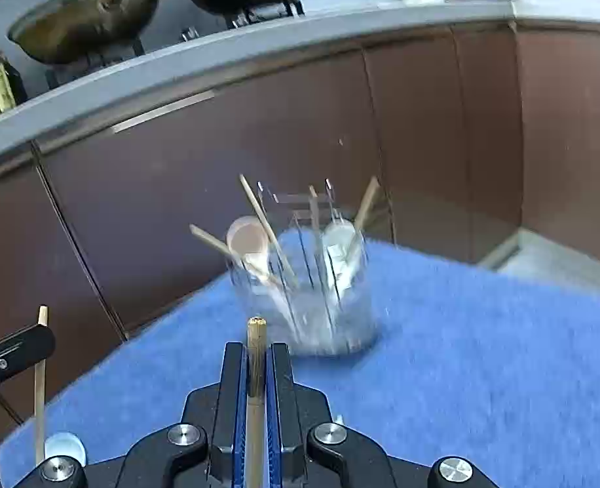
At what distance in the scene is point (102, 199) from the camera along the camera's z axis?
0.512m

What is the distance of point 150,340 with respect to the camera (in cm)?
50.2

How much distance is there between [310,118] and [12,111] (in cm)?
46.2

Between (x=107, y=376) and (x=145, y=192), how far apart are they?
26.2cm

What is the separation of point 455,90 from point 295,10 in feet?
1.385

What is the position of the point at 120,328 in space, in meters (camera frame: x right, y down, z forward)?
(-0.284, 0.136, 0.589)

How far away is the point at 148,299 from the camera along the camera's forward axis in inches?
23.65

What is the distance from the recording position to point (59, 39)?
0.575 m

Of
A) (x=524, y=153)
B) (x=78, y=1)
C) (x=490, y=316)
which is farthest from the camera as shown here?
(x=524, y=153)

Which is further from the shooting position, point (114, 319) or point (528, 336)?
point (114, 319)

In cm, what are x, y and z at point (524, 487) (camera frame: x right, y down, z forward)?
(18.5, 18.9, 24.3)

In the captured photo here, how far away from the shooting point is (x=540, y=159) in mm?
1033

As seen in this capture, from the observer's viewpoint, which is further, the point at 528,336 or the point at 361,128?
the point at 361,128

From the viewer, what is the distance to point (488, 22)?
0.835m

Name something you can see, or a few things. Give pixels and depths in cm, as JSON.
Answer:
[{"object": "holder", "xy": [312, 302], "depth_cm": 39.6}, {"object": "blue worktop", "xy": [508, 381], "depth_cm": 34.0}]

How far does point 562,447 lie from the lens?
10.22 inches

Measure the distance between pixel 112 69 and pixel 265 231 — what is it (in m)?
0.310

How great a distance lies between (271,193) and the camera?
0.660 metres
